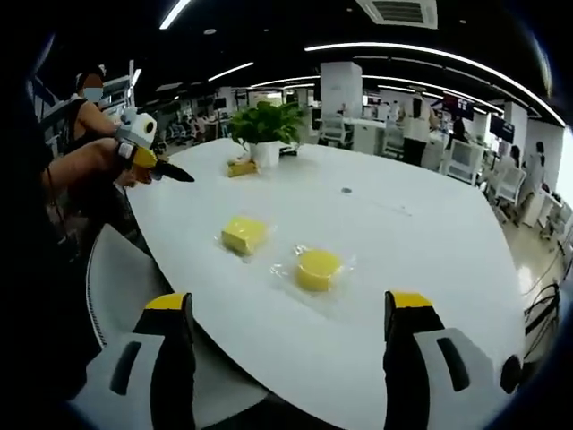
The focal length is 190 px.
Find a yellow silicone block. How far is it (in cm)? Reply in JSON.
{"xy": [317, 268], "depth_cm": 32.1}
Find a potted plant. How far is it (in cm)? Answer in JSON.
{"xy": [263, 125], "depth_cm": 74.3}
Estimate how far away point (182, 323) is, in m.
0.07
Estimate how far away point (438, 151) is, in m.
2.09
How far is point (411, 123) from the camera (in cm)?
193.3
